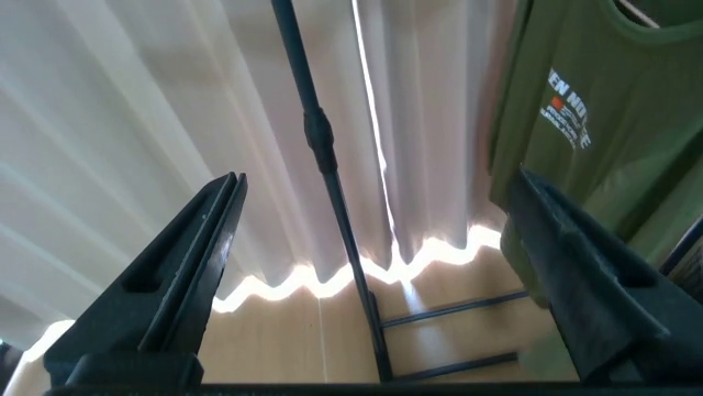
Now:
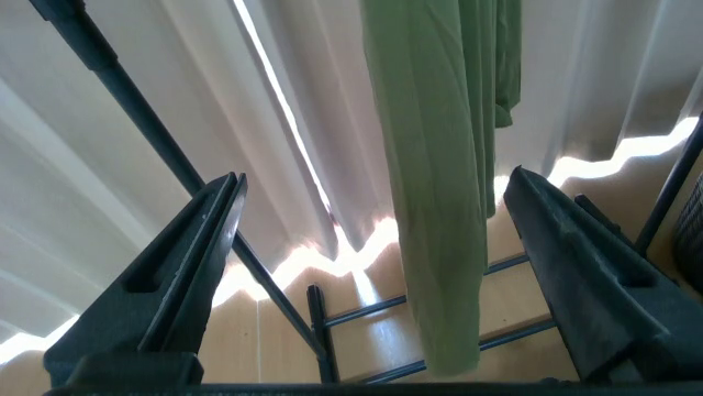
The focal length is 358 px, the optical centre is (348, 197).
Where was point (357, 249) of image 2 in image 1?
[407, 262]
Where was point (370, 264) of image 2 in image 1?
[416, 276]
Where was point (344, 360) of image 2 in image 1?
[396, 355]
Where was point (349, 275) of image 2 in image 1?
[399, 284]
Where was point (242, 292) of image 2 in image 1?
[304, 288]
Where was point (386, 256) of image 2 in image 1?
[430, 271]
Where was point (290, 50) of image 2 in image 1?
[400, 121]
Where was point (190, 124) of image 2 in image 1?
[311, 167]
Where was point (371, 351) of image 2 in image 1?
[419, 350]
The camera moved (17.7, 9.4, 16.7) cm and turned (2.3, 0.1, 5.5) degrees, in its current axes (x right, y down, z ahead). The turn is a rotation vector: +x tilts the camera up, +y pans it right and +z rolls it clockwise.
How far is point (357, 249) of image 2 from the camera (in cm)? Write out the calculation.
Same point in image 1: (407, 262)
Lens distortion: small
Corrected for the turn = (407, 262) rotated by (-2.3, -0.1, -5.5) degrees = (414, 271)
Parallax in x = 414 − 357 = 57 px
Pixels from centre = 414 − 348 = 66 px
Depth = (focal length × move right − pixels from centre × move ahead) / parallax = (358 × 17.7 − 66 × 16.7) / 57 = (6336.6 − 1102.2) / 57 = 5234.4 / 57 = 91.8 cm
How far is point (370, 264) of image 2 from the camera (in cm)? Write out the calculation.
Same point in image 1: (416, 276)
Lens distortion: small
Corrected for the turn = (416, 276) rotated by (-2.3, -0.1, -5.5) degrees = (424, 284)
Parallax in x = 424 − 370 = 54 px
Pixels from centre = 424 − 348 = 76 px
Depth = (focal length × move right − pixels from centre × move ahead) / parallax = (358 × 17.7 − 76 × 16.7) / 54 = (6336.6 − 1269.2) / 54 = 5067.4 / 54 = 93.8 cm
